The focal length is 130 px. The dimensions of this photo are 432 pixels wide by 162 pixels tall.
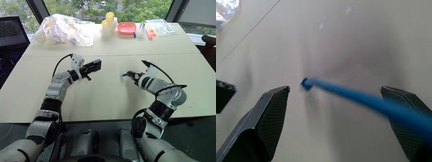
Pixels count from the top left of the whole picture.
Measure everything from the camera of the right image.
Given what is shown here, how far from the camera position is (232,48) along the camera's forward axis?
304 mm

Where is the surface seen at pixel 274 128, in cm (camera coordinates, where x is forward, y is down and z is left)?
(7.3, 2.7, 2.6)

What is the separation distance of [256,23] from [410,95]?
275mm

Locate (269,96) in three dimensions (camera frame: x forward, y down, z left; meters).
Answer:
(0.072, 0.009, 0.029)

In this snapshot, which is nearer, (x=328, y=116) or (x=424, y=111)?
(x=424, y=111)

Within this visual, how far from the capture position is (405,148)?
71 mm

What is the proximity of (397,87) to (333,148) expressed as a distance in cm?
6.7

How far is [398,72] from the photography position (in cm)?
9.3

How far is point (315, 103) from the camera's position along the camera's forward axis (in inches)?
4.92

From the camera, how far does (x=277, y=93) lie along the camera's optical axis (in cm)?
7.7

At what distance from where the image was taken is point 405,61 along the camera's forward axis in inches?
3.65

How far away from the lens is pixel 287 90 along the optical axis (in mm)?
93

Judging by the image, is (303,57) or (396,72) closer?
(396,72)

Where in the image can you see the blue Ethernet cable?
[351, 95]

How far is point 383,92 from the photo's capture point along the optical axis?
0.087 m

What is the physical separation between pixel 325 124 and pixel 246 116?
0.225 ft
